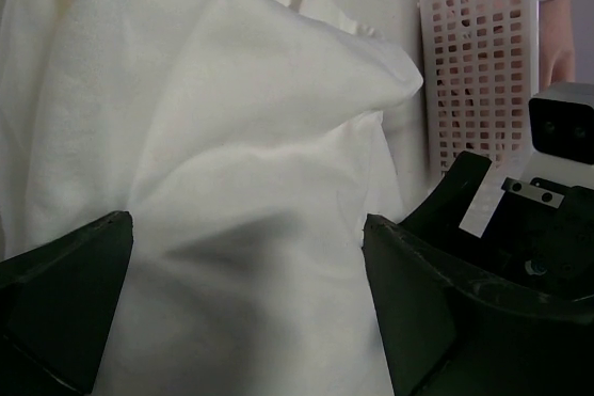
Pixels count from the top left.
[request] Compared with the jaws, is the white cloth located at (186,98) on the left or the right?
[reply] My answer: left.
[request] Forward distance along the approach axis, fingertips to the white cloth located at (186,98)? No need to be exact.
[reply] It's 4 cm.
